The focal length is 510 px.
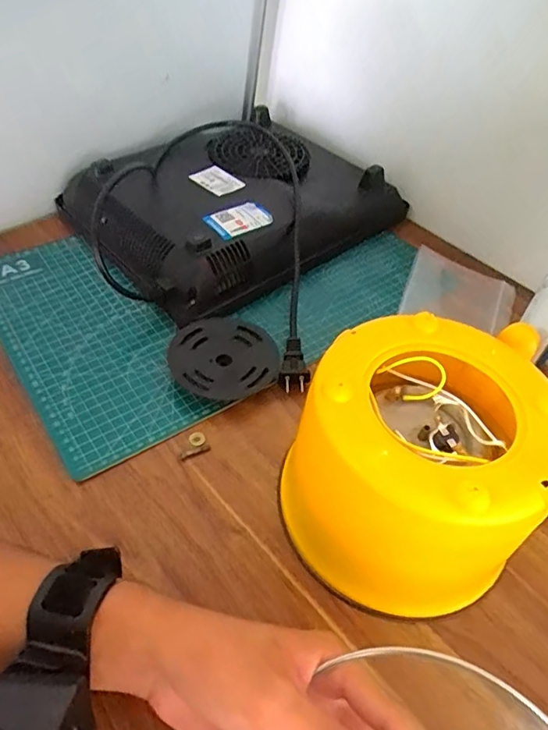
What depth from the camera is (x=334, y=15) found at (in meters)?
0.701

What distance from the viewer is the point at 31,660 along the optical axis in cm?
25.5

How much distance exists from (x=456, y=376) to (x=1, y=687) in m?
0.332

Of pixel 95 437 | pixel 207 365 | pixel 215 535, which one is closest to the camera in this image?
pixel 215 535

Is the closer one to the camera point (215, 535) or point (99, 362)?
point (215, 535)

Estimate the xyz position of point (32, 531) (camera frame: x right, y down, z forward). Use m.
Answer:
(-0.169, 0.117, 0.360)

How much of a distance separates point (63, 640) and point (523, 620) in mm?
283

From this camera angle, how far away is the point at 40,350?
0.476m

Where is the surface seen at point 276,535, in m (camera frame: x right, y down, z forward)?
(0.002, 0.122, 0.369)

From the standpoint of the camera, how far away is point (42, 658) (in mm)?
256

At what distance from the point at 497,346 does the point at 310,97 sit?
581 mm

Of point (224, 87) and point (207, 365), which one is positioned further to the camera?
point (224, 87)

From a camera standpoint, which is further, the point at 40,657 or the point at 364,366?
the point at 364,366

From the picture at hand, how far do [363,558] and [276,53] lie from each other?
2.129 feet

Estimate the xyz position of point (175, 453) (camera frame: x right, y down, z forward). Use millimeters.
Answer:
(-78, 70, 408)

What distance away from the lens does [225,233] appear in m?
0.513

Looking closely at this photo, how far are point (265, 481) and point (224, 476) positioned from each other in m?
0.032

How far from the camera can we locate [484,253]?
875 millimetres

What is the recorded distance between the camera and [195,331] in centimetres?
47.0

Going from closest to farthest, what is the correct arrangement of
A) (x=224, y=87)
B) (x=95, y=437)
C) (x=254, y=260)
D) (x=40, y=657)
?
1. (x=40, y=657)
2. (x=95, y=437)
3. (x=254, y=260)
4. (x=224, y=87)

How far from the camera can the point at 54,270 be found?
21.89 inches

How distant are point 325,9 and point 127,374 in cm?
57.1

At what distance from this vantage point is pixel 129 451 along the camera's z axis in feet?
1.323
